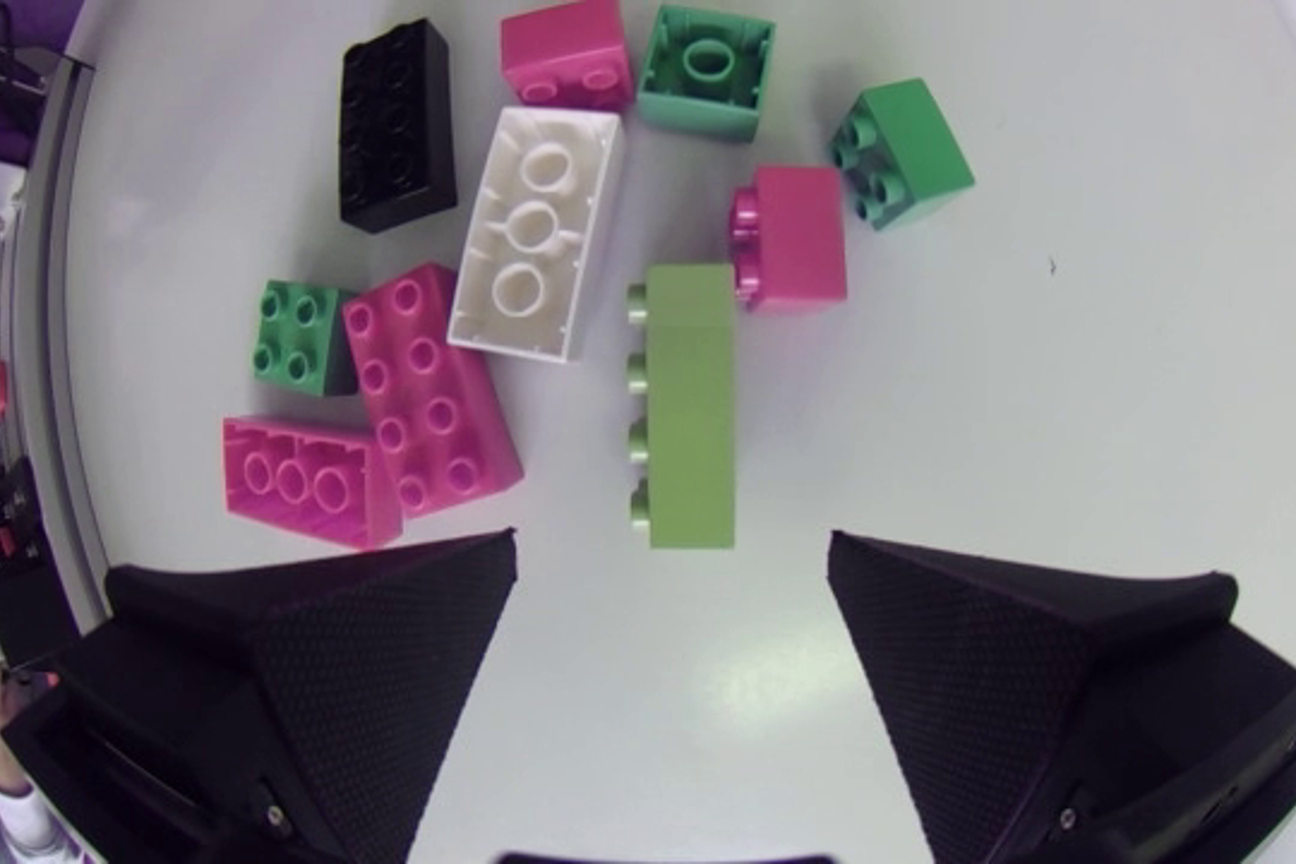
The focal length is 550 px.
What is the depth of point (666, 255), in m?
0.14
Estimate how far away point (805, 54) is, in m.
0.14
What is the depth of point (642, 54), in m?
0.14
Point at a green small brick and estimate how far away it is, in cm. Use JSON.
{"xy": [303, 361], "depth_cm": 12.6}
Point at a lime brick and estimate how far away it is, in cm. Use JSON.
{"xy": [682, 303], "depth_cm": 11.5}
